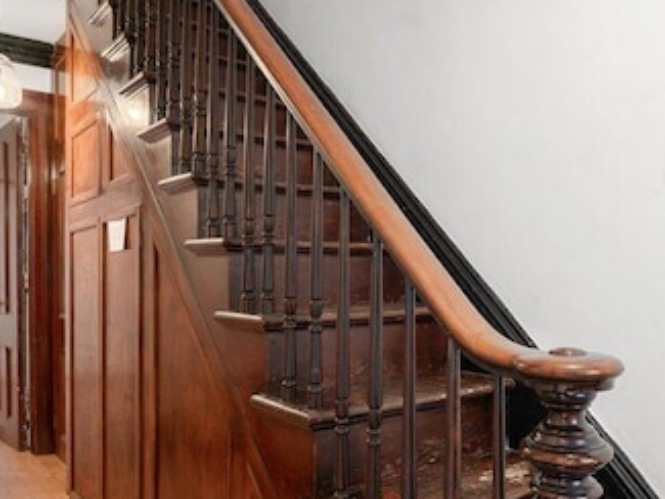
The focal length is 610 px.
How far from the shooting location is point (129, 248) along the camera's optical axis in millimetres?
2615

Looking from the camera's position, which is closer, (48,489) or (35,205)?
(48,489)

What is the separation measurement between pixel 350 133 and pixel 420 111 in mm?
369

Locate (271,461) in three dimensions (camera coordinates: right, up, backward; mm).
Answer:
(-157, -559, -1602)

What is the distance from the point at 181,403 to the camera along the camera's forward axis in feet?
7.19

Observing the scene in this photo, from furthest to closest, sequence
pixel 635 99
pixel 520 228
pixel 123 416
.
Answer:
pixel 123 416, pixel 520 228, pixel 635 99

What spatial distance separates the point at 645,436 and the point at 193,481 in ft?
4.78

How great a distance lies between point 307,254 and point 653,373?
1080 mm

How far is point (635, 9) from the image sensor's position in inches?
60.8

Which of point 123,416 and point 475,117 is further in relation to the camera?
point 123,416

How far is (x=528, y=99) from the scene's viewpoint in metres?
1.81

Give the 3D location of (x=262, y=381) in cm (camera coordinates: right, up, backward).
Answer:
(-18, -36, -165)

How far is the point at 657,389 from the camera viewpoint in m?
1.45

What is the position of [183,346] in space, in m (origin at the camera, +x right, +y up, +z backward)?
(-0.51, -0.34, -2.18)

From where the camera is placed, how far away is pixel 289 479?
1525 millimetres

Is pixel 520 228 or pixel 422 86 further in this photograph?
pixel 422 86

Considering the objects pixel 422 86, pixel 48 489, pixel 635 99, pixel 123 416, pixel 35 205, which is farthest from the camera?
pixel 35 205

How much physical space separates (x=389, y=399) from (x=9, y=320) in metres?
4.11

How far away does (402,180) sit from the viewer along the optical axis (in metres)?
2.27

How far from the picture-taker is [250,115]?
5.84 feet

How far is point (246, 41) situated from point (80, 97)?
6.29 feet

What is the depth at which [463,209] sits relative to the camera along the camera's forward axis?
6.69ft

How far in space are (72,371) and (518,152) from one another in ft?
8.54
